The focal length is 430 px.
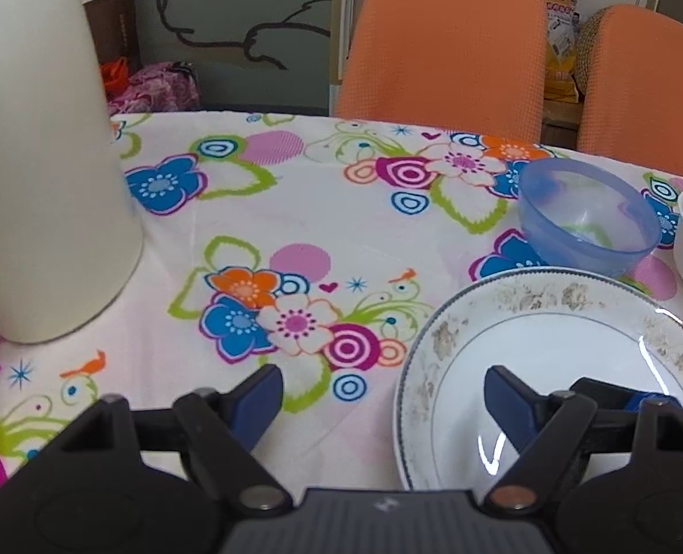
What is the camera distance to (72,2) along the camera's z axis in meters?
0.140

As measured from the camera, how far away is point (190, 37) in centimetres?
121.0

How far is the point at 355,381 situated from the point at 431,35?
0.677 m

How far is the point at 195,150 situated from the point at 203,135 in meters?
0.028

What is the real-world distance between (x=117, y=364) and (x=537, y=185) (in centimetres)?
26.8

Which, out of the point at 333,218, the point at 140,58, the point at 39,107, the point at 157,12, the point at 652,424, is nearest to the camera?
the point at 652,424

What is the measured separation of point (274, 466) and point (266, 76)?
1.364 meters

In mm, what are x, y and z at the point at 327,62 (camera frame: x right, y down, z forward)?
(-58, -672, 1229)

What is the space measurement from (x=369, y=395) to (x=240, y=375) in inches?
2.37

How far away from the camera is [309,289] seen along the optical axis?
0.232 m

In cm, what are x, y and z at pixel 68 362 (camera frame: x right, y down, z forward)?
(-14.8, 4.6, 19.3)

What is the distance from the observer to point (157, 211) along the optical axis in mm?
279

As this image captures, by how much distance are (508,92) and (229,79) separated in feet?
3.273

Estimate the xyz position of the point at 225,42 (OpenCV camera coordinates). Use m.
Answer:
(-0.398, -0.756, 1.216)

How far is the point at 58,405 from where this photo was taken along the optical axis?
175mm

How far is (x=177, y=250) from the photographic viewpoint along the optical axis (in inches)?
9.92

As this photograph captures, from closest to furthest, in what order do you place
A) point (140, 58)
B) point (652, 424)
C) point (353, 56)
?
point (652, 424) < point (353, 56) < point (140, 58)

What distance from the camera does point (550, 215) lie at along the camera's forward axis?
27.1 centimetres

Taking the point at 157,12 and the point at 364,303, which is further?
the point at 157,12

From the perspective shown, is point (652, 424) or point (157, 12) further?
point (157, 12)

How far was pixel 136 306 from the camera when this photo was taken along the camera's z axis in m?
0.220

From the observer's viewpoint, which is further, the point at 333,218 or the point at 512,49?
the point at 512,49

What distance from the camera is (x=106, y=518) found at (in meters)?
0.051
